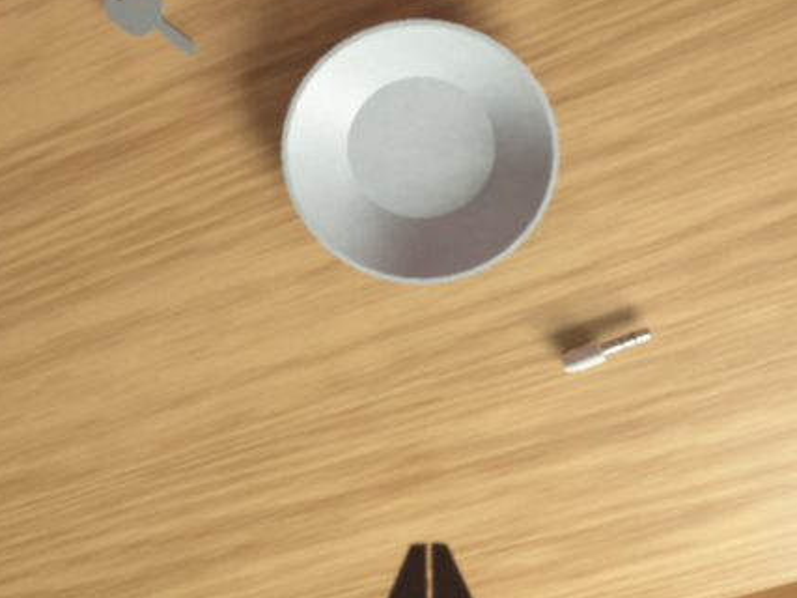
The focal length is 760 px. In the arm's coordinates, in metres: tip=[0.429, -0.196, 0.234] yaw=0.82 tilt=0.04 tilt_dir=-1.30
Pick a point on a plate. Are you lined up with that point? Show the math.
Plate: at (420, 152)
Spot straight below the gripper: (433, 137)
Gap right in the image ≈ -0.007 m
Gap up in the image ≈ -0.008 m
Image right, in the arm's axes = (cos(yaw), sin(yaw)) = (cos(0.82), sin(0.82)) = (0.682, 0.731)
Image up, in the arm's axes = (-sin(yaw), cos(yaw)) = (-0.731, 0.682)
Move = gap right · image right + gap up · image up = -0.007 · (0.682, 0.731) + (-0.008) · (-0.731, 0.682) = (0.001, -0.011) m
Target = tip + move = (0.429, -0.196) + (0.001, -0.011) = (0.430, -0.207) m
Length of the move = √(0.001² + (-0.011)²) = 0.011 m
Lined up (within 0.02 m)? 0.011 < 0.02, so yes
